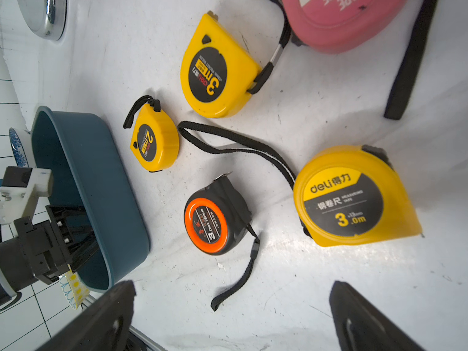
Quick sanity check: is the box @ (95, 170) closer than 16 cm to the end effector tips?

no

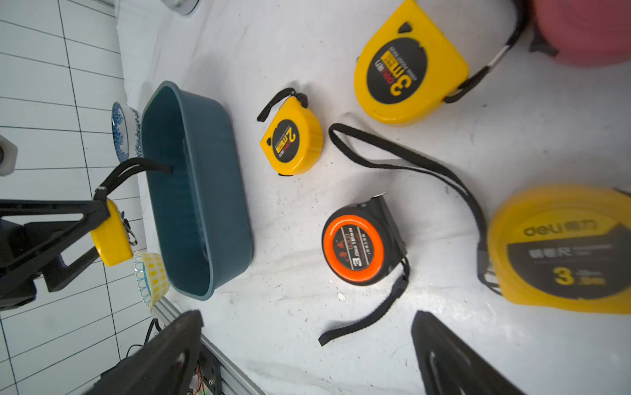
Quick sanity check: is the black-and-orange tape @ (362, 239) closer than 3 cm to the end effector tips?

no

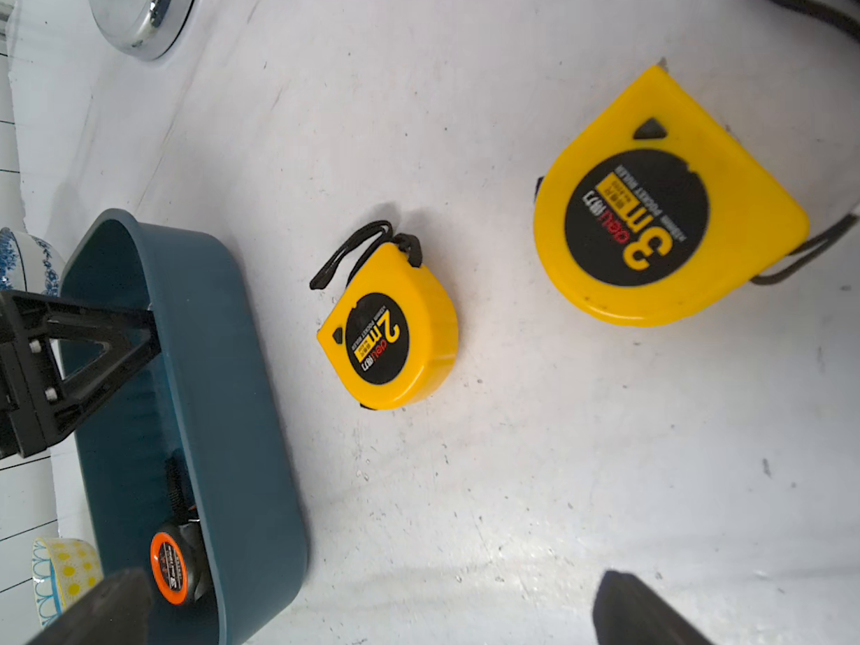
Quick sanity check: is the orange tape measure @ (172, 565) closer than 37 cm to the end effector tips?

yes

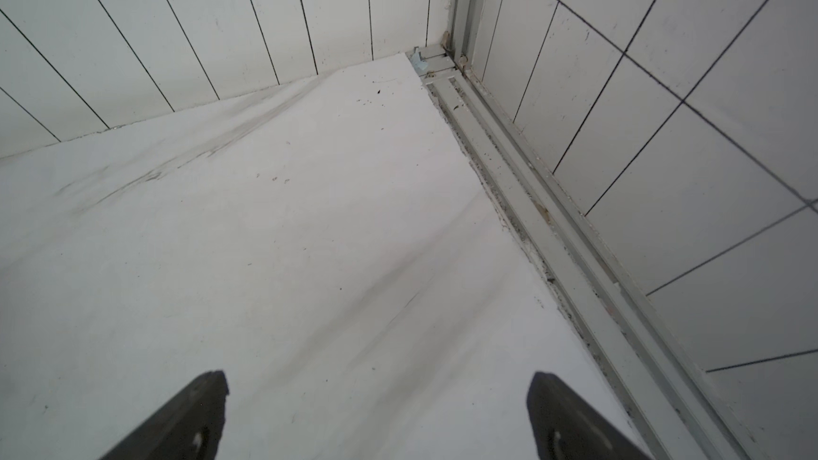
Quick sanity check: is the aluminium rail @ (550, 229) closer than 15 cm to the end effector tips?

no

